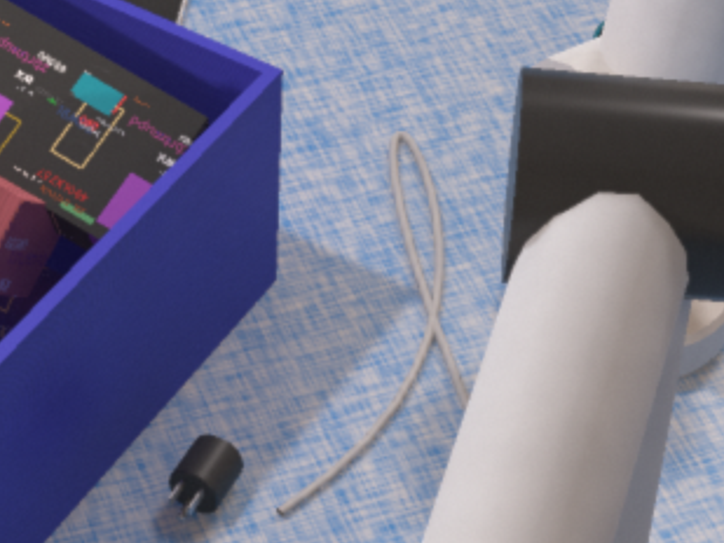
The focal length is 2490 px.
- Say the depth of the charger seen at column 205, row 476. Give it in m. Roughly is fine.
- 1.4 meters
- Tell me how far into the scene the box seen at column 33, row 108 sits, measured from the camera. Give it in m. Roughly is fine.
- 1.4 meters
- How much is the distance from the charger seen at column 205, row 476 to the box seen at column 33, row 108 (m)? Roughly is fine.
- 0.2 meters
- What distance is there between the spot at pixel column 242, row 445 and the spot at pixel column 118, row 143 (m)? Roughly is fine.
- 0.2 meters
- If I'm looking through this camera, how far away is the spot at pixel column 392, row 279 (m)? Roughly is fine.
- 1.5 meters
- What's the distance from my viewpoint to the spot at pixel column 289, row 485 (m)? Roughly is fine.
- 1.4 meters
